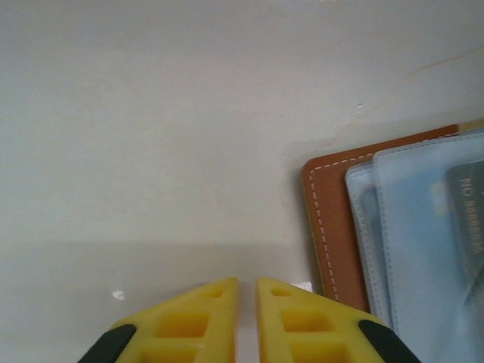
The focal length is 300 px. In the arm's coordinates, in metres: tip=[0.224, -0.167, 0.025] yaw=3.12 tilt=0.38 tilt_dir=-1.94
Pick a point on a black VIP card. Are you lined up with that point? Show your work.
Black VIP card: at (466, 177)
Where the gripper would land: (242, 276)
Offset right in the image ≈ 0.073 m
Offset up in the image ≈ 0.035 m
Image right, in the arm's axes = (cos(yaw), sin(yaw)) = (cos(3.12), sin(3.12)) = (-1.000, 0.022)
Image up, in the arm's axes = (-sin(yaw), cos(yaw)) = (-0.022, -1.000)
Move = offset right * image right + offset up * image up = 0.073 * (-1.000, 0.022) + 0.035 * (-0.022, -1.000) = (-0.074, -0.033) m
Goal = tip + move = (0.224, -0.167) + (-0.074, -0.033) = (0.150, -0.200) m
Distance to move = sqrt((-0.074)^2 + (-0.033)^2) = 0.081 m
Lined up (within 0.02 m)? 0.081 >= 0.02, so no
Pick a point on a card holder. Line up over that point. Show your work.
Card holder: at (360, 179)
Where the gripper would land: (242, 276)
Offset right in the image ≈ 0.038 m
Offset up in the image ≈ 0.034 m
Image right, in the arm's axes = (cos(yaw), sin(yaw)) = (cos(3.12), sin(3.12)) = (-1.000, 0.022)
Image up, in the arm's axes = (-sin(yaw), cos(yaw)) = (-0.022, -1.000)
Move = offset right * image right + offset up * image up = 0.038 * (-1.000, 0.022) + 0.034 * (-0.022, -1.000) = (-0.039, -0.033) m
Goal = tip + move = (0.224, -0.167) + (-0.039, -0.033) = (0.185, -0.200) m
Distance to move = sqrt((-0.039)^2 + (-0.033)^2) = 0.051 m
Lined up before the move (within 0.02 m)? 0.051 >= 0.02, so no
